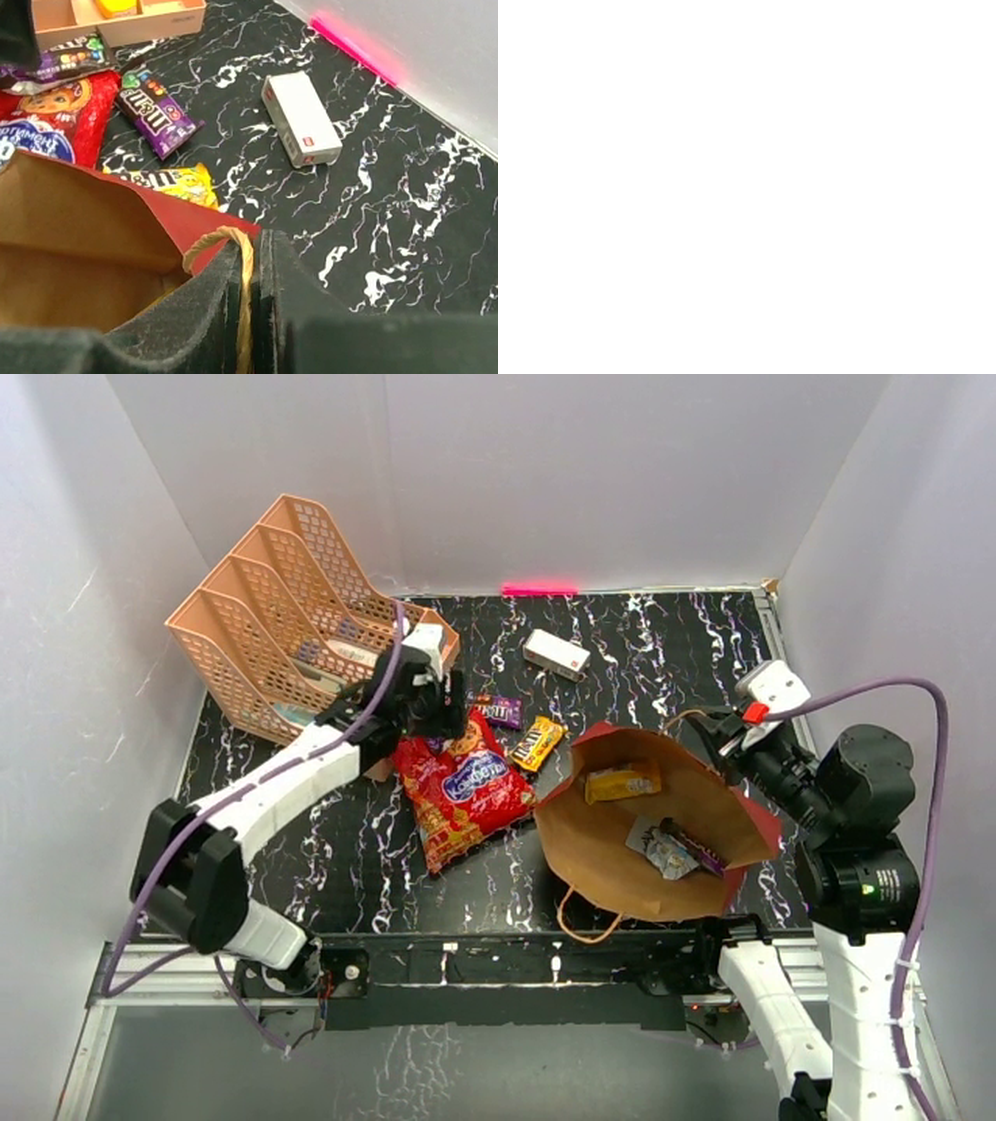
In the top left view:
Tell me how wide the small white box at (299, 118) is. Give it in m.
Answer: 0.060 meters
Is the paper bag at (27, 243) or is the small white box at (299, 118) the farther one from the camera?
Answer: the small white box
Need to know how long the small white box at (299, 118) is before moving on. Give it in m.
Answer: 0.123 meters
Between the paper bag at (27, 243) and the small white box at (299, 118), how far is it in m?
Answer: 0.399 meters
